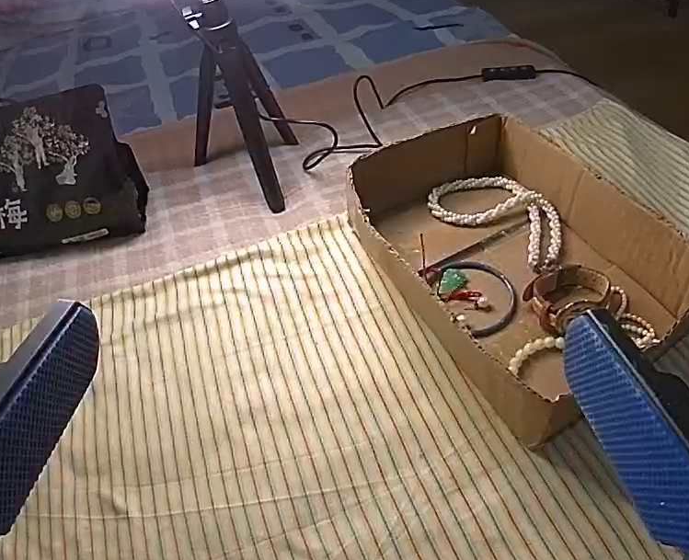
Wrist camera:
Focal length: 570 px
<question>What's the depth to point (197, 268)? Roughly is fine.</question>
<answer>0.46 meters.</answer>
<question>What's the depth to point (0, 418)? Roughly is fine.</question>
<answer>0.08 meters.</answer>
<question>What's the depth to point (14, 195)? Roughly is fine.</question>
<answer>0.46 meters.</answer>
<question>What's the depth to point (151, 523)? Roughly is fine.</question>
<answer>0.32 meters.</answer>
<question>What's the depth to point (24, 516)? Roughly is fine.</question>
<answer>0.31 meters.</answer>
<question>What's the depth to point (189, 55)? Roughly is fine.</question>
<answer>0.85 meters.</answer>
